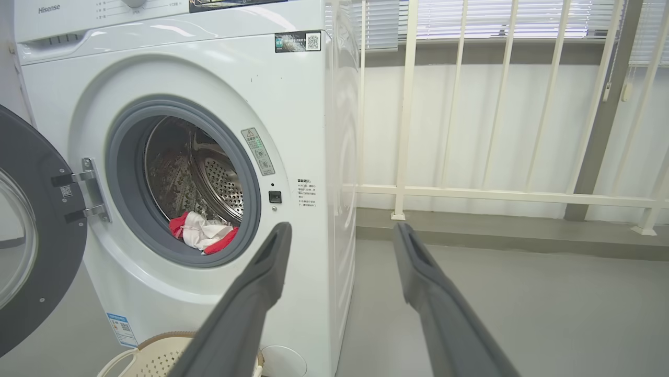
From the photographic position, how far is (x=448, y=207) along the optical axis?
129.6cm

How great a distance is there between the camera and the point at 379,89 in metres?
1.137

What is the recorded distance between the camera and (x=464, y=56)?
1.065 m

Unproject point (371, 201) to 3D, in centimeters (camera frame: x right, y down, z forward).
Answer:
(20.3, 9.0, 134.1)

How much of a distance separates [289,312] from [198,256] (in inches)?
8.71

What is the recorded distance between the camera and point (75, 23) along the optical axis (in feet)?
1.307

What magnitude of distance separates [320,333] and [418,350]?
1.030 feet

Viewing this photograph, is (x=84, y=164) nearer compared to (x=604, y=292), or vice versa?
(x=84, y=164)

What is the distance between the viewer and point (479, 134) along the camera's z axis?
113.8 cm

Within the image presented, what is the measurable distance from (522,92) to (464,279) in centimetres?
81.9

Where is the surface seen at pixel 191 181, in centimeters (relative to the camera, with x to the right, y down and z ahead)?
(-43.6, -0.6, 79.0)

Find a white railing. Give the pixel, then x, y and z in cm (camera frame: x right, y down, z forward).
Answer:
[471,191], at (61.9, 3.4, 113.6)

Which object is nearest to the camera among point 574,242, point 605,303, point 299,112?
point 299,112

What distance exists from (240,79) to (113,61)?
0.740 feet

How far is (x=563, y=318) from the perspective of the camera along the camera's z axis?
0.696m

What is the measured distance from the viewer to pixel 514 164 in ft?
3.771

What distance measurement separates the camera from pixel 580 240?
39.43 inches
